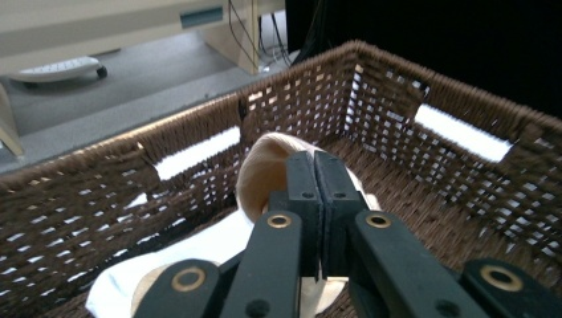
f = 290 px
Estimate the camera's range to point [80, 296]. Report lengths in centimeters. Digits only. 21.8
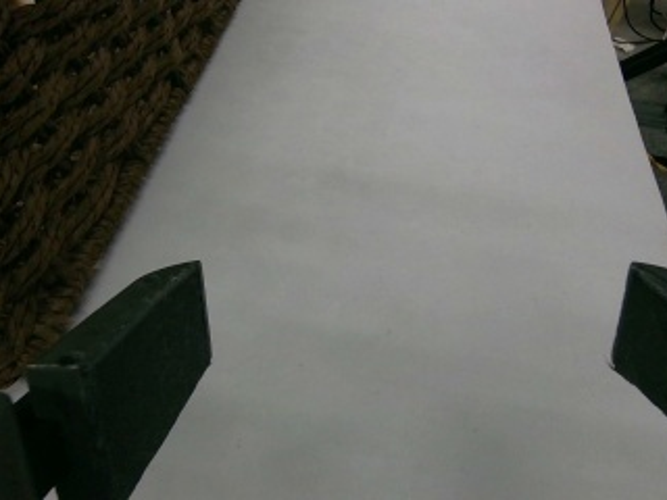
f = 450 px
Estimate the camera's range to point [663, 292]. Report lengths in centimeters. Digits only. 7.4
